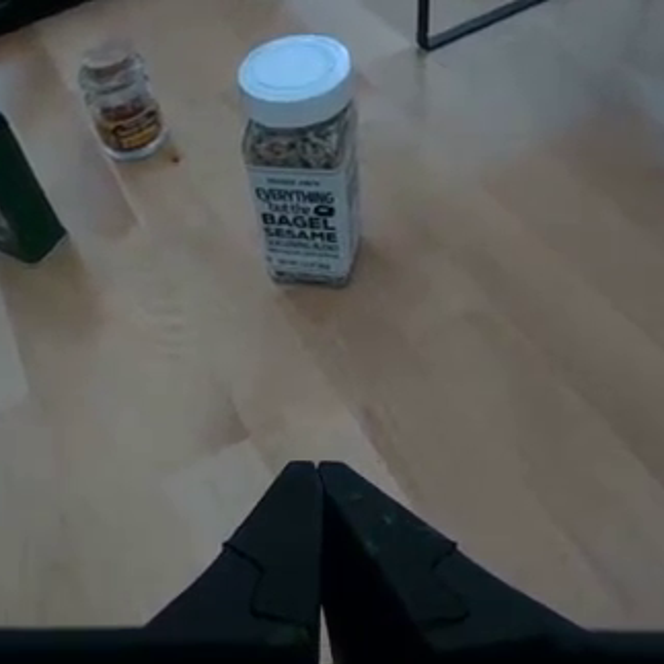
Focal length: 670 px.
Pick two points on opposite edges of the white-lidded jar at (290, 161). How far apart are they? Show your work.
True span ≈ 4.7 cm
Endpoints: (245, 164), (356, 158)
Apparent span = √((356 − 245)² + (164 − 158)²) = 111 px
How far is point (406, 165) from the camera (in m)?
0.377
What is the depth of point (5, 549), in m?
0.283
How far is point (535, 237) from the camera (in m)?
0.332
